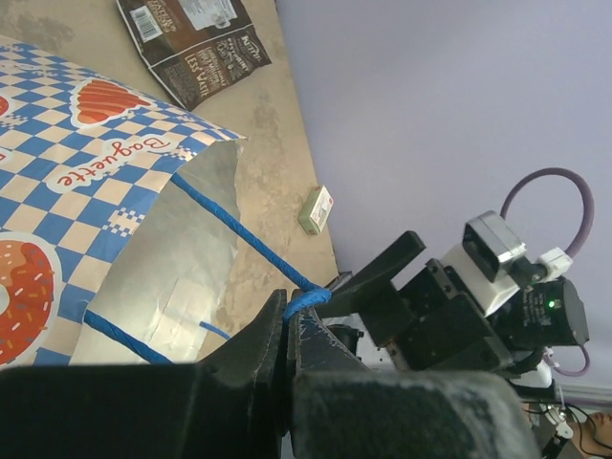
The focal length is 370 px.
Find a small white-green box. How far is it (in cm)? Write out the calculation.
Pixel: (316, 210)
Endpoints: (304, 204), (327, 215)
Apparent size = √((327 - 304)² + (215 - 204)²) = 25 px
Real size ≈ 6.0 cm
Distance from the camera = focal length · real size / apparent size = 370 · 6.0 / 25 = 88.8 cm
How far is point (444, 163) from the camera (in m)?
0.801
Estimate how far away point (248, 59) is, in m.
0.709
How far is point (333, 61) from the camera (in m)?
0.862
